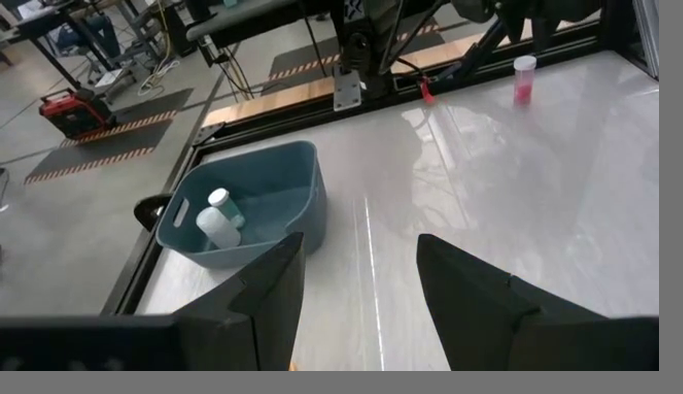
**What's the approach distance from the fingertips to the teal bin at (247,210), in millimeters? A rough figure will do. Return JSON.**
{"result_mm": 364}

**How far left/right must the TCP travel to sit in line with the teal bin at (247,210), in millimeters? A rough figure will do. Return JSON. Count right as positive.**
{"right_mm": -140}

